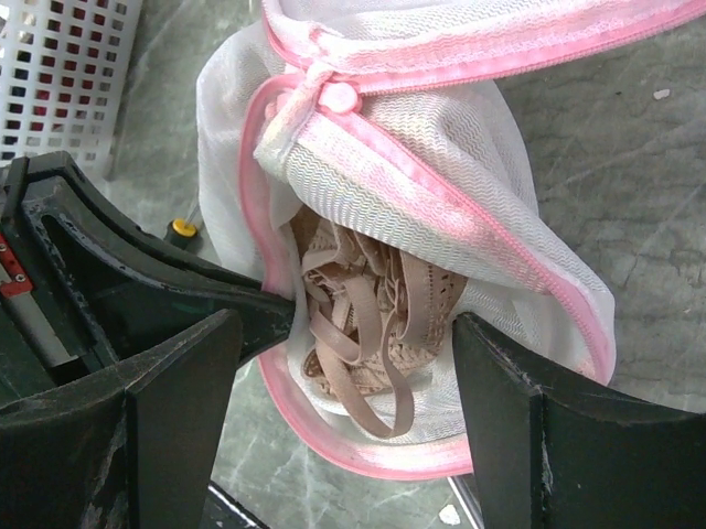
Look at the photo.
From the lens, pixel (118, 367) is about 9.8 cm away.
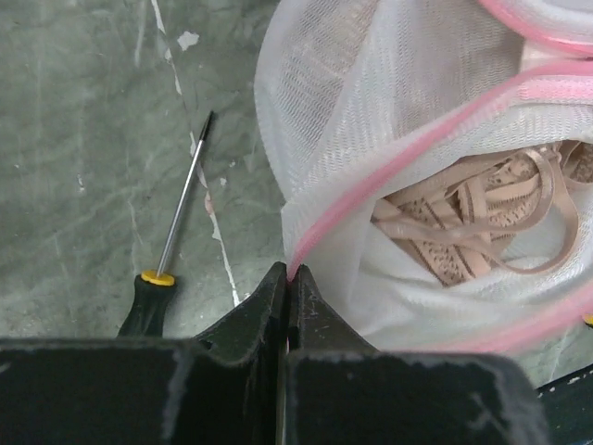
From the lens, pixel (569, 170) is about 17.3 cm away.
